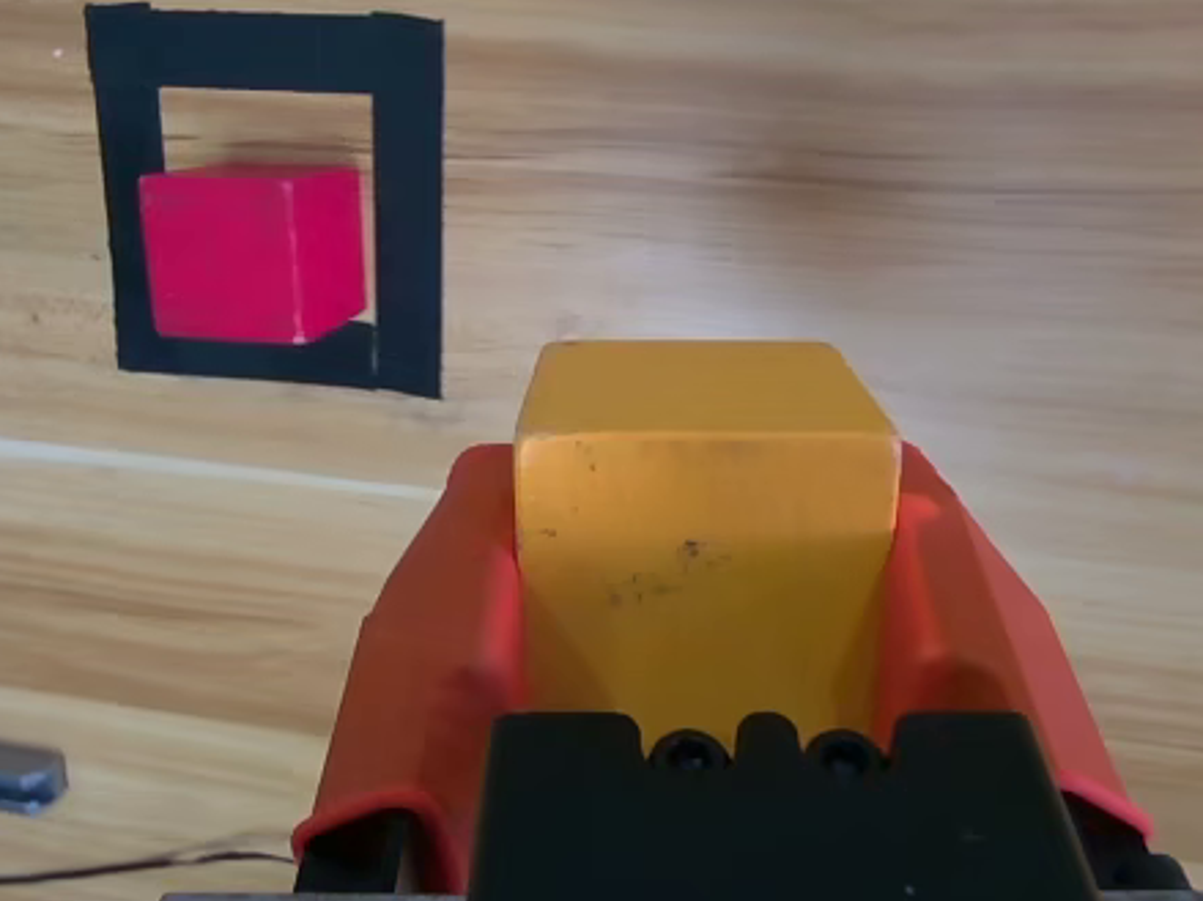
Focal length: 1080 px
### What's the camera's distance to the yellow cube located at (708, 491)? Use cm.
11.5 centimetres or so.

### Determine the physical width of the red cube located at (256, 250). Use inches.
Approximately 2.2 inches.

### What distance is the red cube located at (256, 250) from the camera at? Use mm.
It's about 261 millimetres away.

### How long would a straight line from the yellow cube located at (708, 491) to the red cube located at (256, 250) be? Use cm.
approx 18.5 centimetres

